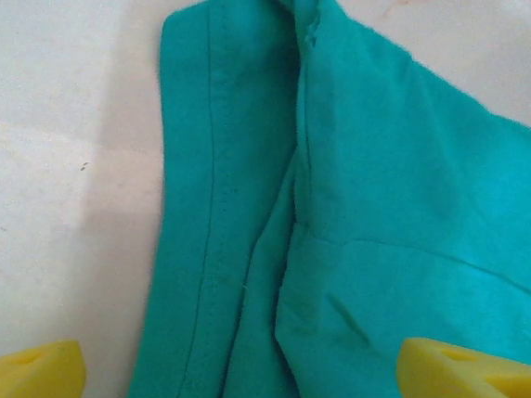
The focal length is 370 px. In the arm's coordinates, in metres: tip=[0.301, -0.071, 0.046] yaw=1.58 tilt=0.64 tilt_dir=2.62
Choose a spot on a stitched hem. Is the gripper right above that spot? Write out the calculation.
Stitched hem: pixel (215, 232)
Spot straight below the gripper: (214, 338)
Offset right in the picture ≈ 0.000 m
Offset up in the picture ≈ 0.034 m
Picture right, in the arm's axes = (cos(yaw), sin(yaw)) = (cos(1.58), sin(1.58)) = (-0.009, 1.000)
Picture up, in the arm's axes = (-sin(yaw), cos(yaw)) = (-1.000, -0.009)
Move = offset right × picture right + offset up × picture up = 0.000 × (-0.009, 1.000) + 0.034 × (-1.000, -0.009) = (-0.034, 0.000) m
Target = tip + move = (0.301, -0.071) + (-0.034, 0.000) = (0.267, -0.071) m
Distance to move = √((-0.034)² + 0.000²) = 0.034 m
Lined up (within 0.02 m)? 0.034 ≥ 0.02, so no
